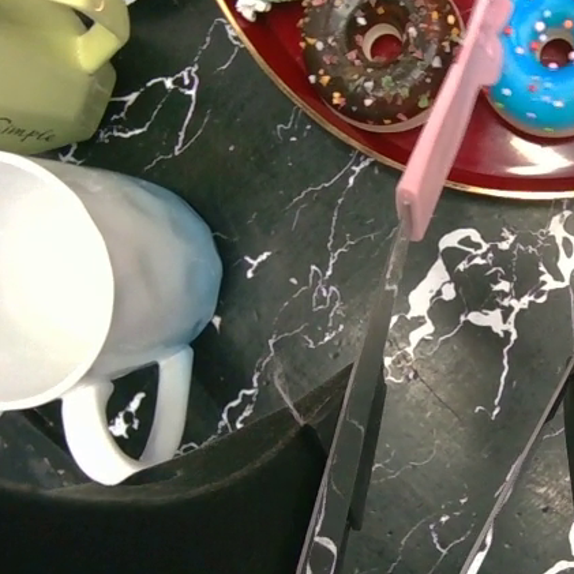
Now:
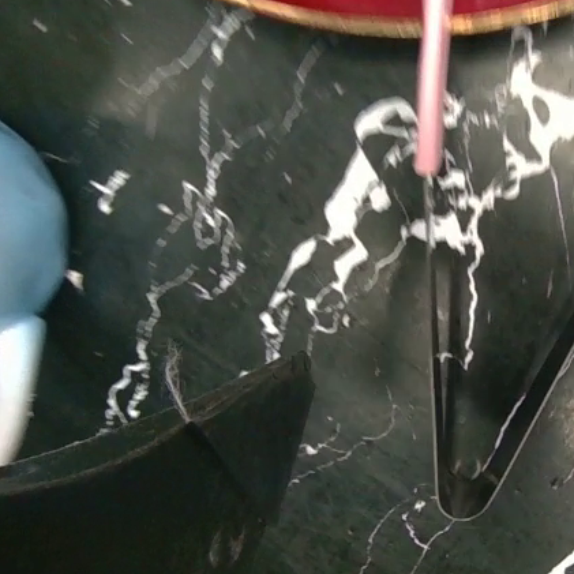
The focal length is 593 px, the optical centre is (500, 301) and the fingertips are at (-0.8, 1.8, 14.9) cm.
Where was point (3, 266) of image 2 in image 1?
[190, 311]
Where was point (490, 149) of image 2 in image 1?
[529, 268]
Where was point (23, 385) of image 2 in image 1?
[181, 393]
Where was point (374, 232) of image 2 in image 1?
[441, 315]
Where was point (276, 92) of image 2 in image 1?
[387, 212]
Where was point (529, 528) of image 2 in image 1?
[524, 544]
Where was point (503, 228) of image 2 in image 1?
[532, 322]
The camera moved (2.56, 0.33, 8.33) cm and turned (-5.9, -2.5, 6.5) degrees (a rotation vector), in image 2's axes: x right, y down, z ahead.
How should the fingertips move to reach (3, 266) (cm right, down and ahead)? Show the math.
Match in image 1: (190, 311)
Lens distortion: small
Without the rotation = (190, 311) rotated by (5.9, 2.5, -6.5) degrees = (222, 283)
Shift in x = 222 − 3 = 219 px
Pixels from centre = 222 − 500 = -278 px
Depth = (focal length × move right − pixels from centre × move ahead) ÷ shift = (593 × 2.56 − (-278) × 8.33) ÷ 219 = (1518.08 − (-2315.74)) ÷ 219 = 3833.82 ÷ 219 = 17.5 cm
Right of the camera ≈ -14.9 cm
Down from the camera ≈ -1.1 cm
From the fingertips = (right, down, depth) − fingertips = (-14.9, -1.1, 17.5) − (-0.8, 1.8, 14.9) = (-14.1, -2.9, 2.6) cm
Between the fingers? no
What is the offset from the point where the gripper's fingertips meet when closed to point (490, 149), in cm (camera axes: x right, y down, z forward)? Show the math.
Match in image 1: (529, 268)
Lens distortion: small
Without the rotation = (529, 268) rotated by (5.9, 2.5, -6.5) degrees = (548, 201)
Shift in x = 548 − 490 = 58 px
Pixels from centre = 548 − 500 = 48 px
Depth = (focal length × move right − pixels from centre × move ahead) ÷ shift = (593 × 2.56 − 48 × 8.33) ÷ 58 = (1518.08 − 399.84) ÷ 58 = 1118.24 ÷ 58 = 19.3 cm
Right of the camera = (x − centre x) × depth ÷ focal length = (490 − 500) × 19.3 ÷ 593 = -0.3 cm
Down from the camera = (y − centre y) × depth ÷ focal length = (149 − 301) × 19.3 ÷ 593 = -4.9 cm
From the fingertips = (right, down, depth) − fingertips = (-0.3, -4.9, 19.3) − (-0.8, 1.8, 14.9) = (0.5, -6.7, 4.4) cm
Between the fingers? no
